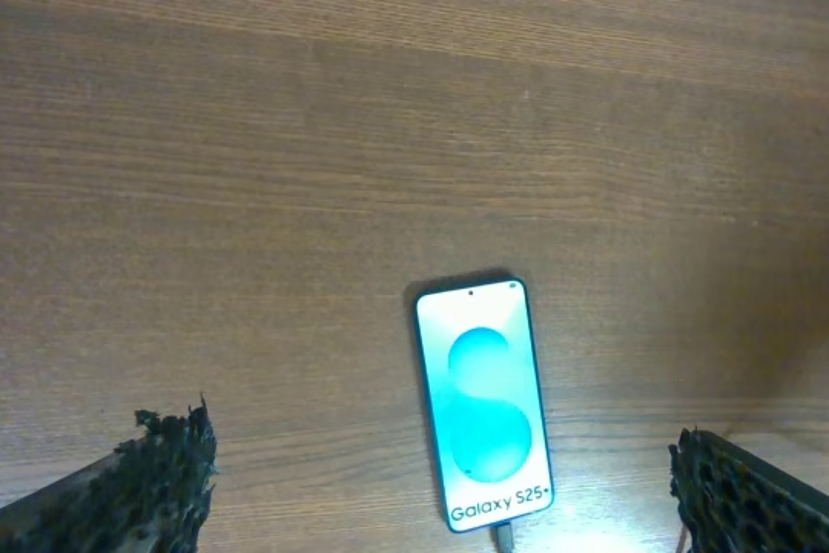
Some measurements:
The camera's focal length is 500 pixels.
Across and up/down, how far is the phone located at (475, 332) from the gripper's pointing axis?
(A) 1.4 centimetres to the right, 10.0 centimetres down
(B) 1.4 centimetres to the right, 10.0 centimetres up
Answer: (A) 1.4 centimetres to the right, 10.0 centimetres down
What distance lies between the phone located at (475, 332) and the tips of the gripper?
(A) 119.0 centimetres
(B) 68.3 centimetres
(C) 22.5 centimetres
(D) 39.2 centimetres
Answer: (C) 22.5 centimetres
